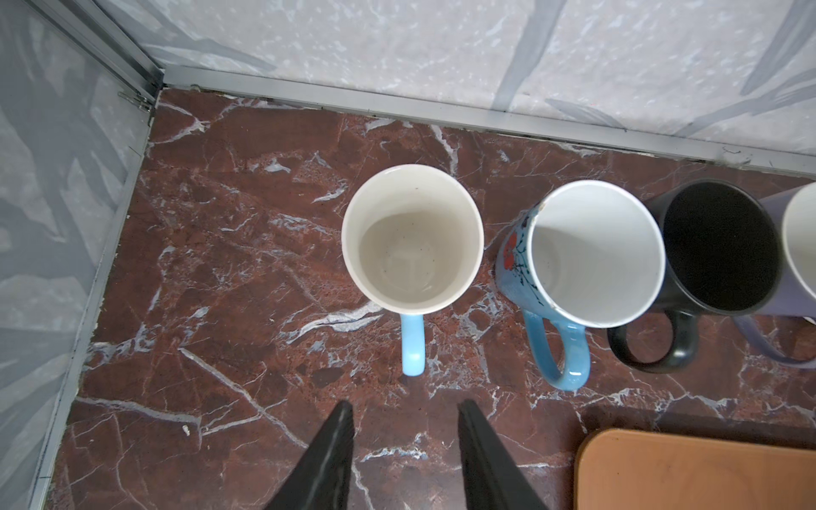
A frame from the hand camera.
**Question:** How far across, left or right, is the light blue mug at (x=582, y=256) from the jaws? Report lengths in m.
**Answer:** It comes to 0.137 metres right.

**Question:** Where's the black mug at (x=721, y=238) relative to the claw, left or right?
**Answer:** Right, no doubt.

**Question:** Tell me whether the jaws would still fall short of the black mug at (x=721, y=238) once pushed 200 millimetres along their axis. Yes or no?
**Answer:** No

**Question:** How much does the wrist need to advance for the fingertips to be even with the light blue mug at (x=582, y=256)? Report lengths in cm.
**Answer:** The light blue mug at (x=582, y=256): 13.2 centimetres.

